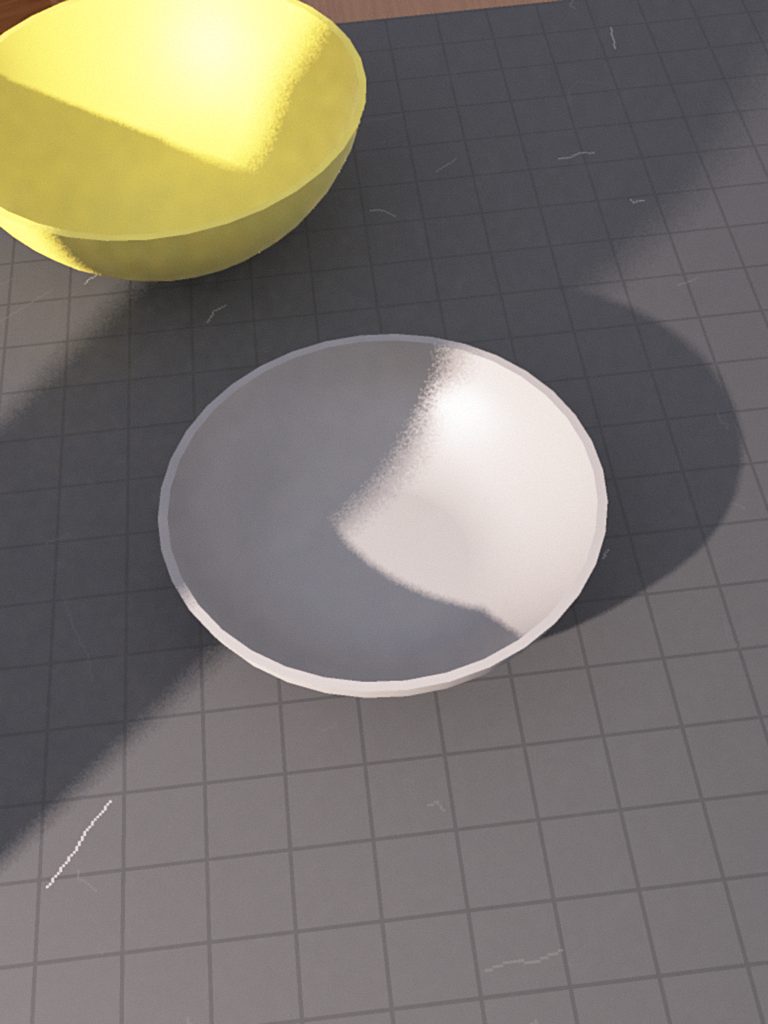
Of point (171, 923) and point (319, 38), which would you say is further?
point (319, 38)

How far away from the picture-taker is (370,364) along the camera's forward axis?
460 millimetres

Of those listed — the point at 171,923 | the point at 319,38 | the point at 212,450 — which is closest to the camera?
the point at 171,923

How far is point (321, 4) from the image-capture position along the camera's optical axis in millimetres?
2295

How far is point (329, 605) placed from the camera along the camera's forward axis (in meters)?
0.432

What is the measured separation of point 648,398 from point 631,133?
6.10 inches

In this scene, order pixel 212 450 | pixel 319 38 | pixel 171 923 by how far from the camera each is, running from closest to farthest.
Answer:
pixel 171 923 → pixel 212 450 → pixel 319 38

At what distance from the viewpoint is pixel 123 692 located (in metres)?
0.420

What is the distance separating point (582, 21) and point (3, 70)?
0.886ft

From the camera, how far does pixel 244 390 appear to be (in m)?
0.446

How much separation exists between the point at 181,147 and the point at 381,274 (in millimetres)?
118

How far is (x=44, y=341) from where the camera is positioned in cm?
51.7

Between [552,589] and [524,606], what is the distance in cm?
1.1

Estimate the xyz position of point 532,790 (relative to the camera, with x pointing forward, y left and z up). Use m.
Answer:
(0.394, -0.044, -0.083)

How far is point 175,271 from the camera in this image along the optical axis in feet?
1.616

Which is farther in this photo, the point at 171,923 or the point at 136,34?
the point at 136,34

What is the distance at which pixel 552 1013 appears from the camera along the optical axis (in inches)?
13.98

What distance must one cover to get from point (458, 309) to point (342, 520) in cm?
11.3

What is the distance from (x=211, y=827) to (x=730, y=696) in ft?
0.536

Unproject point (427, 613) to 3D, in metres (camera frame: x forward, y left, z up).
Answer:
(0.428, -0.014, -0.033)

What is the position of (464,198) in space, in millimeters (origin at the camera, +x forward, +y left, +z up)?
(557, -34, 132)

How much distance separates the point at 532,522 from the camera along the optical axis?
0.439 metres
